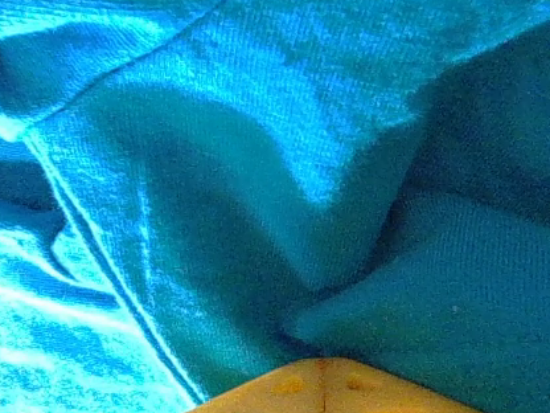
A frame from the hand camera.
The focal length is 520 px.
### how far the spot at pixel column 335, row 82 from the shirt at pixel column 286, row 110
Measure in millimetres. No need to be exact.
9mm

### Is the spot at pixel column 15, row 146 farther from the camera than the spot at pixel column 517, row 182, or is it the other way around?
the spot at pixel column 15, row 146

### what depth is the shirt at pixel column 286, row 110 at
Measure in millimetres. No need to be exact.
82mm

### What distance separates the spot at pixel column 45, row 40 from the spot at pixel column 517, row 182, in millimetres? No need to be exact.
84mm

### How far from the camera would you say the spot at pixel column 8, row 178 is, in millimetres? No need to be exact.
112mm

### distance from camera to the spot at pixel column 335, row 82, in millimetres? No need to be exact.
78mm

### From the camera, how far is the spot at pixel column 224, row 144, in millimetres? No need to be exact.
90mm

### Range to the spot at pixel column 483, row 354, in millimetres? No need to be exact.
71mm

